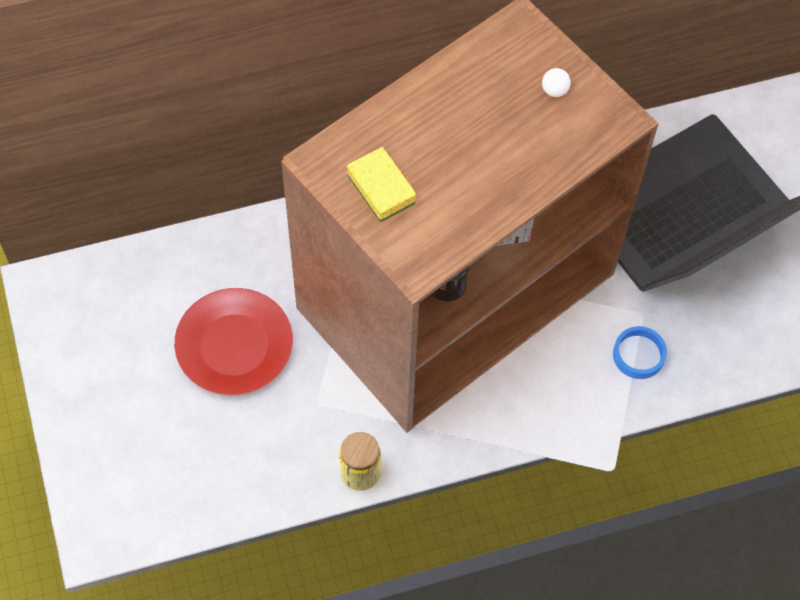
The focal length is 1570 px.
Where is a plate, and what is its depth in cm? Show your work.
Pixel: (233, 341)
Endpoints: (174, 341), (292, 341)
Apparent size = 292 − 174 = 118 px
Actual size ≈ 20.6 cm
Distance from the camera = focal length × actual size ÷ apparent size = 1570 × 20.6 ÷ 118 = 274.1 cm
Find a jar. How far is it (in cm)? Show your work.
Pixel: (360, 461)
Endpoints: (339, 461), (380, 461)
Apparent size = 380 − 339 = 41 px
Actual size ≈ 6.7 cm
Distance from the camera = focal length × actual size ÷ apparent size = 1570 × 6.7 ÷ 41 = 256.6 cm
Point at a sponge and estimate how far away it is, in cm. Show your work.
Pixel: (381, 184)
Endpoints: (362, 157), (400, 211)
Apparent size = √((400 − 362)² + (211 − 157)²) = 66 px
Actual size ≈ 10.0 cm
Distance from the camera = focal length × actual size ÷ apparent size = 1570 × 10.0 ÷ 66 = 237.9 cm
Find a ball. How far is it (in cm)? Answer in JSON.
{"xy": [556, 82], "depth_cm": 236.4}
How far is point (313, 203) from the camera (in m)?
2.337
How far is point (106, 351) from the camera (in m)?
2.743
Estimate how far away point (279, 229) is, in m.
2.857
